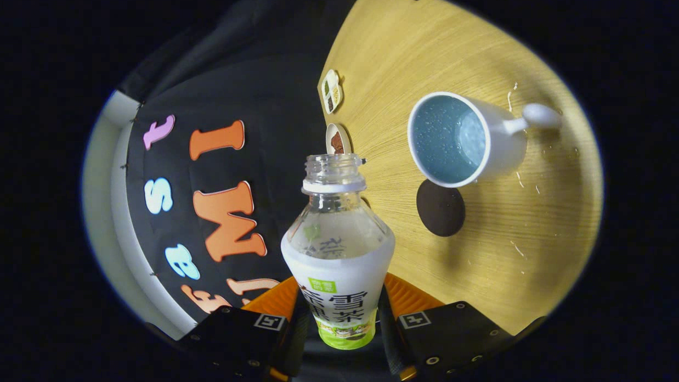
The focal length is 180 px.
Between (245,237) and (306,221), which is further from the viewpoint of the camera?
(245,237)

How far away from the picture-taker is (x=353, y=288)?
81mm

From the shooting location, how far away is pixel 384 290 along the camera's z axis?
10.4cm

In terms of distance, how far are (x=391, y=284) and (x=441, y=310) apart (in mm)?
52

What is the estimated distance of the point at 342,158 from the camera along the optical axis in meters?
0.087

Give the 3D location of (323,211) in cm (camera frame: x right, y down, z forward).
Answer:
(-0.8, 1.2, 9.0)

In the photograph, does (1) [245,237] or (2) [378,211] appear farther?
(1) [245,237]

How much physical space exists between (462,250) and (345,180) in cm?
22.7

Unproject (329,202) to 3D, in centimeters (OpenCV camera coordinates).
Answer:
(-0.5, 0.7, 8.9)

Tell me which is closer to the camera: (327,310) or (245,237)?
(327,310)

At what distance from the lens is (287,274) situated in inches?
26.35

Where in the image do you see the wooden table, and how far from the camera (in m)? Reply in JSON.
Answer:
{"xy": [480, 254], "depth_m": 0.166}

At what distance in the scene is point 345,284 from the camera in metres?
0.079

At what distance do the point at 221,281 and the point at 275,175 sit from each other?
24.59 inches

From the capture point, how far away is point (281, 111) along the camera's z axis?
687 mm

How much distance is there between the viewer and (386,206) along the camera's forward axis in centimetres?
36.5

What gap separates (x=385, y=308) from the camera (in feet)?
0.269

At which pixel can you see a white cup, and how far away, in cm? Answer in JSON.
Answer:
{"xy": [462, 139], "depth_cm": 14.9}

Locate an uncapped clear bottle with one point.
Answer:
(338, 250)

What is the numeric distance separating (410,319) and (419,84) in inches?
11.98

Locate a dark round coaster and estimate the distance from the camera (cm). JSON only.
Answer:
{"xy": [441, 207], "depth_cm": 22.5}
